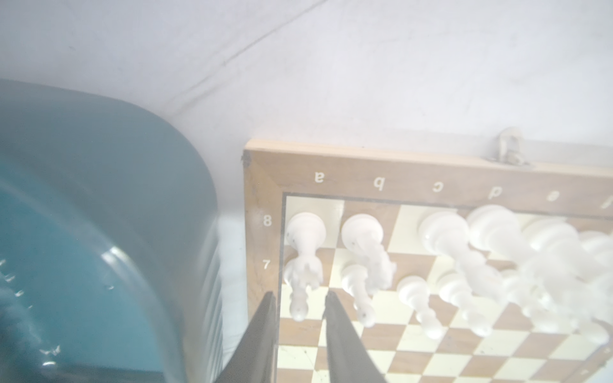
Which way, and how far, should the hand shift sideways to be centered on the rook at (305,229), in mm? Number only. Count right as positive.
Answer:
4
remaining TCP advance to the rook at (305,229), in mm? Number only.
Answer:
11
